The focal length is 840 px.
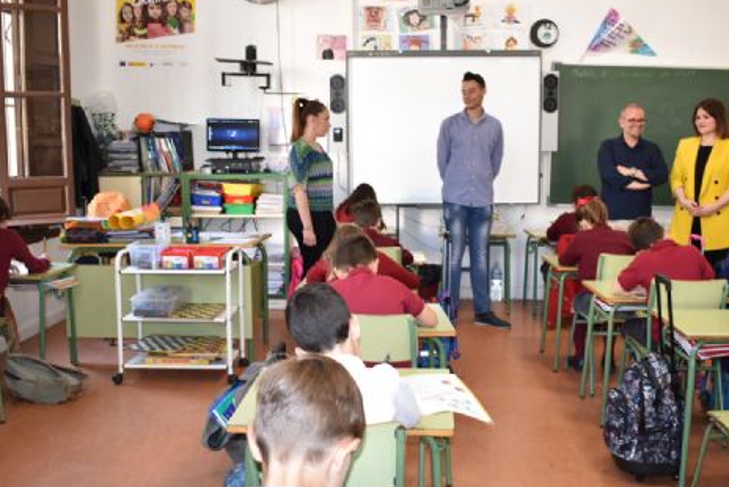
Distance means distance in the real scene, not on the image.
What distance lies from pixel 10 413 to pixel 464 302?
386cm

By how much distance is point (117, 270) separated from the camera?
4621 millimetres

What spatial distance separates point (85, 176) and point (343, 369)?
547 cm

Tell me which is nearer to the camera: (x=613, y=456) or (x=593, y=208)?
(x=613, y=456)

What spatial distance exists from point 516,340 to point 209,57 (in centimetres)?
336

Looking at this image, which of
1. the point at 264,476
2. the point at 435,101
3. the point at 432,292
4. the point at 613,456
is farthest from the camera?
the point at 435,101

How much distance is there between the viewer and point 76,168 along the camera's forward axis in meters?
6.24

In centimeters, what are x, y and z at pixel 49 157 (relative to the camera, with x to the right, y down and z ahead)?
(-221, -60, 591)

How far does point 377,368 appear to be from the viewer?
6.93 feet

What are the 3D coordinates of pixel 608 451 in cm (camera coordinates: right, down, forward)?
(109, 92, 371)

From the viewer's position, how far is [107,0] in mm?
6780

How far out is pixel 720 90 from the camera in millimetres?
6895

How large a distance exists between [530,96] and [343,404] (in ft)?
19.4

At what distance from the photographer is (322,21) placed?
22.3 ft

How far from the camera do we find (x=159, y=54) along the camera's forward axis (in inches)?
269

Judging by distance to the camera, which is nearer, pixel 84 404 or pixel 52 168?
pixel 84 404

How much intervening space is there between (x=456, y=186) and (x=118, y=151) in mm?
2645

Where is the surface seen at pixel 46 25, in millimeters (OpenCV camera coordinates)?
(-2196, -1503, 5805)

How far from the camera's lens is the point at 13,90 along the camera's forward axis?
223 inches

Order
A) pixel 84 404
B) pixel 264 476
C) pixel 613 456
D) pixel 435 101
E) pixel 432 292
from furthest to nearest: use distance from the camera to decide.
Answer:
pixel 435 101 → pixel 432 292 → pixel 84 404 → pixel 613 456 → pixel 264 476

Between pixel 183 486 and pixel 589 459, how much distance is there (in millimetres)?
1726

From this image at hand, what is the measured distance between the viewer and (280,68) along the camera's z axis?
686cm
